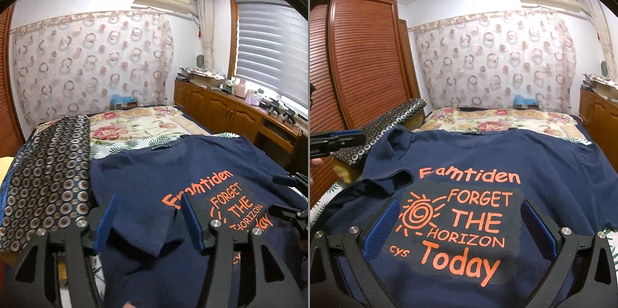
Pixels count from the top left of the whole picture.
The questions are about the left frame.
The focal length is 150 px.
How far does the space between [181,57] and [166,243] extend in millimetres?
2444

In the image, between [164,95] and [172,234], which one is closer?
[172,234]

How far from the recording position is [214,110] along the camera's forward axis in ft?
5.199

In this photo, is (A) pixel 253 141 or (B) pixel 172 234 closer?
(B) pixel 172 234

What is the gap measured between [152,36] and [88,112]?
56.18 inches

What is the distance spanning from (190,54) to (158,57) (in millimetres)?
613

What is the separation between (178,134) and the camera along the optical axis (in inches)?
41.20

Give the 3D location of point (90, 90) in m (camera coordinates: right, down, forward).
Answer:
(-0.831, -0.844, 1.679)

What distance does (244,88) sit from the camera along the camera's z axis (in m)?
1.348

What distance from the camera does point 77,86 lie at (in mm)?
1556

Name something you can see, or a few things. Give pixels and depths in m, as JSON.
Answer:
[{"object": "bed", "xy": [151, 123], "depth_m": 1.193}]

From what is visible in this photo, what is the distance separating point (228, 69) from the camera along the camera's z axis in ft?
5.191

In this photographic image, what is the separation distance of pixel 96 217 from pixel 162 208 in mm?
162

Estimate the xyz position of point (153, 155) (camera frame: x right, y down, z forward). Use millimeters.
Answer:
(-1, 3, 364)

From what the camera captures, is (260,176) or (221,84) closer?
(260,176)

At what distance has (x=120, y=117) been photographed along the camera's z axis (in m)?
1.263

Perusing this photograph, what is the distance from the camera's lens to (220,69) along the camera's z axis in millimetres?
1696

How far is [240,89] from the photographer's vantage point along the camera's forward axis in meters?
1.403
